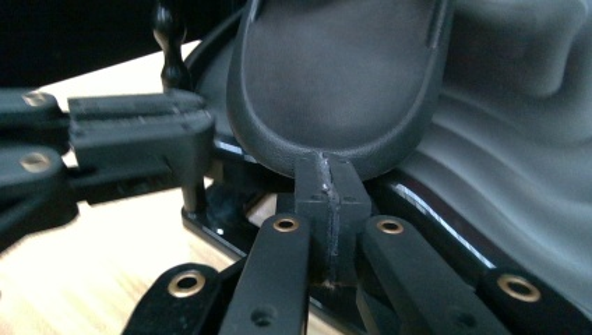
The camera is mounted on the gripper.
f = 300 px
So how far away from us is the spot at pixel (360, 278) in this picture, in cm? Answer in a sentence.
The camera is separated from the spot at pixel (360, 278) by 7.4 centimetres.

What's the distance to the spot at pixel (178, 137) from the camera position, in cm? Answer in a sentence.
The camera sees the spot at pixel (178, 137) at a depth of 7.8 centimetres.

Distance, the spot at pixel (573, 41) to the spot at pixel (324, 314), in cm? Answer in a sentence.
As the crow flies, the spot at pixel (573, 41) to the spot at pixel (324, 314) is 20.5 centimetres.

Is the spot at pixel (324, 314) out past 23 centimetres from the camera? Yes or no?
no

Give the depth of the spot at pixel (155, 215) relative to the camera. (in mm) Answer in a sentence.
In camera coordinates, the spot at pixel (155, 215) has a depth of 242 millimetres.

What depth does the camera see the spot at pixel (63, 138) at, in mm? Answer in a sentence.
From the lens, the spot at pixel (63, 138) is about 95 millimetres away.

